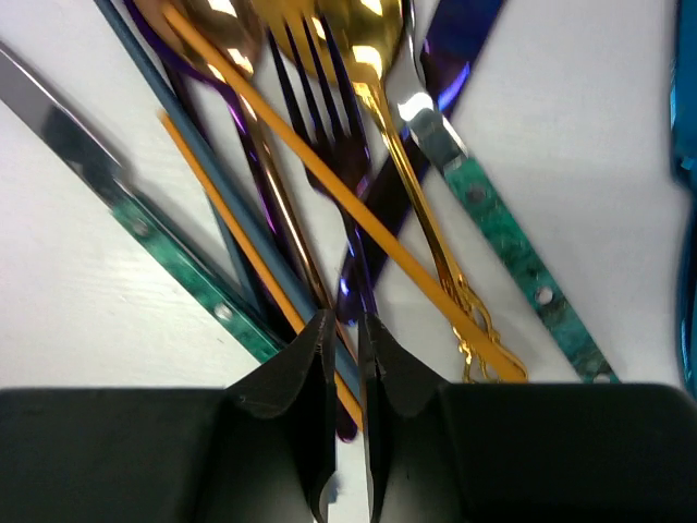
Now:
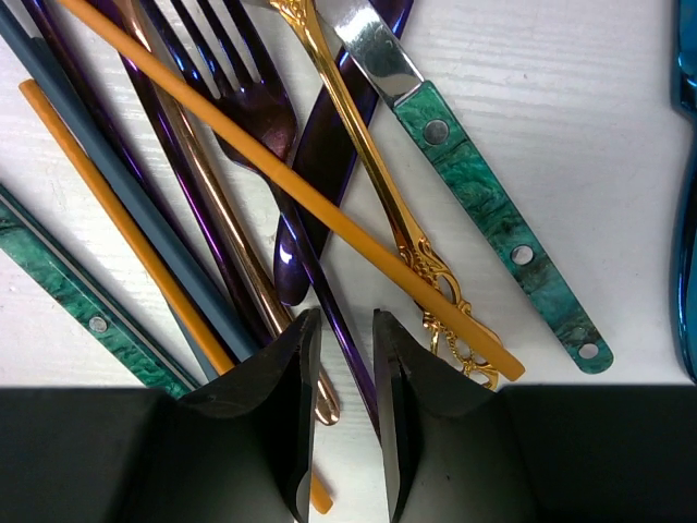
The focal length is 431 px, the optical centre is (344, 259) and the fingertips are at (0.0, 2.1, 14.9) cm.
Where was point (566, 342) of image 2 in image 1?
[582, 373]
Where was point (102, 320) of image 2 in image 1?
[228, 309]
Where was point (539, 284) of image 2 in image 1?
[558, 321]
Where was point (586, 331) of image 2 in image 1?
[599, 364]
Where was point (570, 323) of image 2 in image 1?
[584, 355]
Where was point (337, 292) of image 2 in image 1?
[387, 320]
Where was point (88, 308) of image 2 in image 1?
[216, 299]
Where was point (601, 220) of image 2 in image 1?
[612, 270]
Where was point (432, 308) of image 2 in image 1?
[465, 334]
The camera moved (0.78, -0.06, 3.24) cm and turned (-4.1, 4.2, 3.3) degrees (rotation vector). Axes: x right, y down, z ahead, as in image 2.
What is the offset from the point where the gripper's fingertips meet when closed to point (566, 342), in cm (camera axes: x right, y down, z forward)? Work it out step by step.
In image 1: (582, 373)
Lens distortion: small
With the camera's turn undone = (582, 373) rotated by (4.1, -4.2, -3.3) degrees = (544, 325)
Disparity in x = 544 − 566 = -22 px
Pixels from centre = 544 − 344 = 200 px
Depth = (focal length × move right − pixels from centre × move ahead) / disparity = (431 × 0.78 − 200 × 3.24) / (-22) = (336.18 − 648) / (-22) = -311.82 / (-22) = 14.2 cm
Right of the camera = (x − centre x) × depth / focal length = (566 − 344) × 14.2 / 431 = 7.3 cm
Down from the camera = (y − centre y) × depth / focal length = (342 − 259) × 14.2 / 431 = 2.7 cm
Offset = (right, down, depth) − fingertips = (7.3, 2.7, 14.2) − (0.0, 2.1, 14.9) = (7.3, 0.6, -0.7) cm
If I closed now, would that point be between the fingertips? no
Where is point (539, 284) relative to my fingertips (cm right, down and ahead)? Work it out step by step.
In image 1: (558, 321)
Lens distortion: small
With the camera's turn undone = (558, 321) rotated by (4.1, -4.2, -3.3) degrees = (521, 277)
Disparity in x = 521 − 539 = -18 px
Pixels from centre = 521 − 344 = 177 px
Depth = (focal length × move right − pixels from centre × move ahead) / disparity = (431 × 0.78 − 177 × 3.24) / (-18) = (336.18 − 573.48) / (-18) = -237.3 / (-18) = 13.2 cm
Right of the camera = (x − centre x) × depth / focal length = (539 − 344) × 13.2 / 431 = 6.0 cm
Down from the camera = (y − centre y) × depth / focal length = (284 − 259) × 13.2 / 431 = 0.8 cm
Offset = (right, down, depth) − fingertips = (6.0, 0.8, 13.2) − (0.0, 2.1, 14.9) = (6.0, -1.3, -1.7) cm
If I closed now, would that point be between the fingertips? no
